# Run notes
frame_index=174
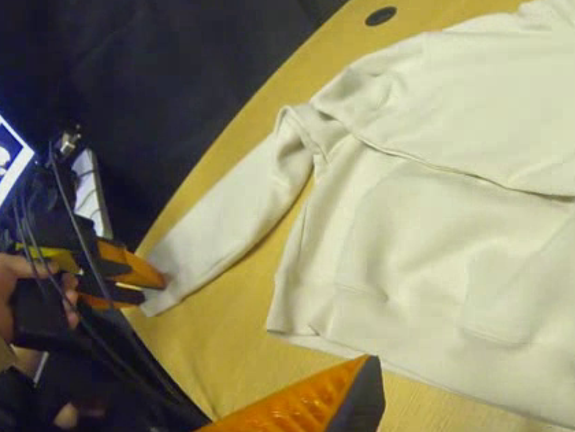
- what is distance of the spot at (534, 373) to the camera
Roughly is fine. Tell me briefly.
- Approximately 223 mm.
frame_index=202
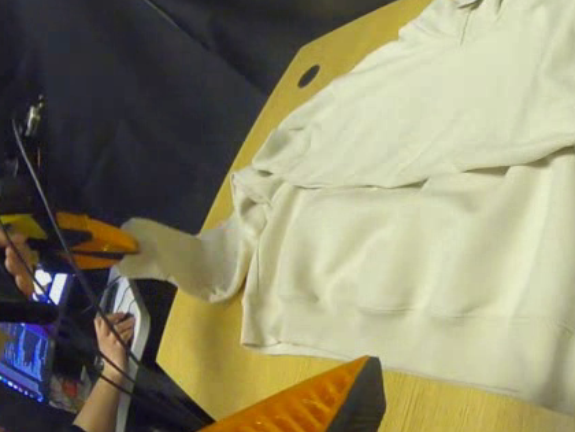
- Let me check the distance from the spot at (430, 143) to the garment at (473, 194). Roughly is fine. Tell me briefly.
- That's roughly 96 mm.
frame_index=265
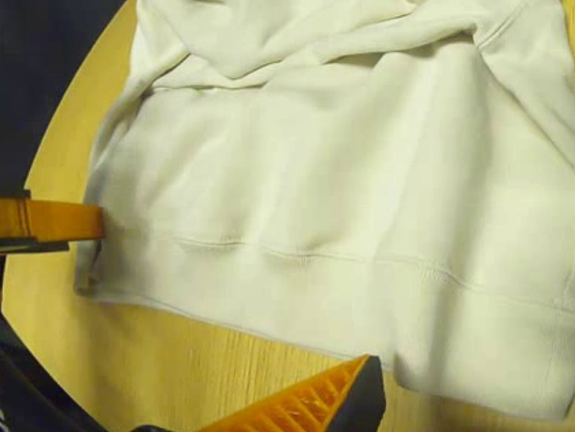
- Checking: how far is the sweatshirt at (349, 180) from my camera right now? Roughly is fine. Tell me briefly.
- It's roughly 223 mm from the lens.
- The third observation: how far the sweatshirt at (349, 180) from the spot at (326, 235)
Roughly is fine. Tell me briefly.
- About 34 mm apart.
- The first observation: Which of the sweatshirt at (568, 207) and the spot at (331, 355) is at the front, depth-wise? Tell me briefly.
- The sweatshirt at (568, 207) is closest.
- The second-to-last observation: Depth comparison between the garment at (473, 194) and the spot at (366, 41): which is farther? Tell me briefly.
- That's the spot at (366, 41).
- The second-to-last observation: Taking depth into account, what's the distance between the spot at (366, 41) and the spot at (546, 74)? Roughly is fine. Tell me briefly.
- Looks like 459 mm.
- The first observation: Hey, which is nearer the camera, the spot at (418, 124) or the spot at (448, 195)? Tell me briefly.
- It looks like the spot at (448, 195) is nearer.
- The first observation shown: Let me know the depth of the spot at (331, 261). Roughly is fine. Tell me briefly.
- 387 mm from the camera.
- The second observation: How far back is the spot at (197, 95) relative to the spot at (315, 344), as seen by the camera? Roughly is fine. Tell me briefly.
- Depth difference is 772 mm.
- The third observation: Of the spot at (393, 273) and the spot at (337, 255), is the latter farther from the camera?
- yes
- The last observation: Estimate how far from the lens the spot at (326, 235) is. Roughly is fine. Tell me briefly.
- Somewhere near 221 mm.
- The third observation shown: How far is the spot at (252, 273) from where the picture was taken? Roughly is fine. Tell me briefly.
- 245 mm from the camera.
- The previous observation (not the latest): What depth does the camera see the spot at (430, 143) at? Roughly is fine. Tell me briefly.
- Somewhere near 384 mm.
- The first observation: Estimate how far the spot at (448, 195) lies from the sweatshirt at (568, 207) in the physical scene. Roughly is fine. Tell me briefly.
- My estimate is 101 mm.
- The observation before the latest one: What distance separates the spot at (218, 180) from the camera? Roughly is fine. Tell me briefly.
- Roughly 1276 mm.
